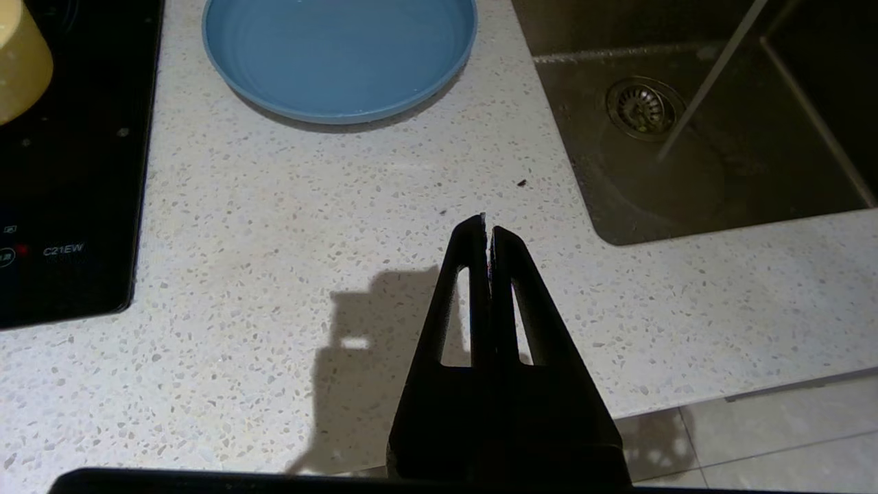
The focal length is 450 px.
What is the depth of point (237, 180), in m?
0.296
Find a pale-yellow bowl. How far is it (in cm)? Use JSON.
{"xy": [21, 62], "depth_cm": 29.0}
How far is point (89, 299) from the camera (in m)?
0.256
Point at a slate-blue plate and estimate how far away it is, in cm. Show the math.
Location: (340, 55)
Endpoints: (211, 62), (465, 62)
Apparent size = 465 - 211 = 254 px
Actual size: about 17.4 cm
Depth = focal length * actual size / apparent size = 450 * 17.4 / 254 = 30.8 cm
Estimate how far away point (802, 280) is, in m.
0.289
